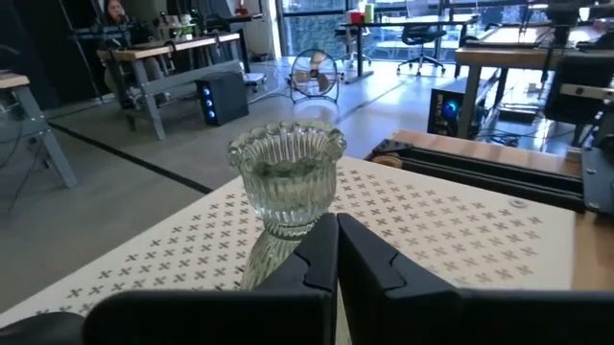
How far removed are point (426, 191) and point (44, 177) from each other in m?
3.203

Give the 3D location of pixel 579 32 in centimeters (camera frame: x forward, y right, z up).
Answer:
(161.6, 142.1, 75.4)

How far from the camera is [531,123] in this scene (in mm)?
2214

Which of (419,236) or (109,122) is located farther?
(109,122)

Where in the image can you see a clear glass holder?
(288, 177)

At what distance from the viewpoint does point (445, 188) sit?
232 mm

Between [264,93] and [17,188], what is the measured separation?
2640 mm

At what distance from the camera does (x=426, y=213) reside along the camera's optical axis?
0.212m

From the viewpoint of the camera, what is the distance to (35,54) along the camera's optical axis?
3.682 metres

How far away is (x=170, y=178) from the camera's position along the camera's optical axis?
2339mm

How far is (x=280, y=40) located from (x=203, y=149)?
318.4 centimetres

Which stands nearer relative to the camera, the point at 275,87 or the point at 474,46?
the point at 474,46

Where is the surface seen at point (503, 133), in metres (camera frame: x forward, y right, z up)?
(2.088, 1.314, 0.284)

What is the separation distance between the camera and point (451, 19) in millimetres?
3572

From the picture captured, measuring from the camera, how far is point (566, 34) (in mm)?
1295

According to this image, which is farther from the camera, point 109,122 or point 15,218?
point 109,122

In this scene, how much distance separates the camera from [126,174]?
244.6 centimetres

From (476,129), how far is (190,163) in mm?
2137
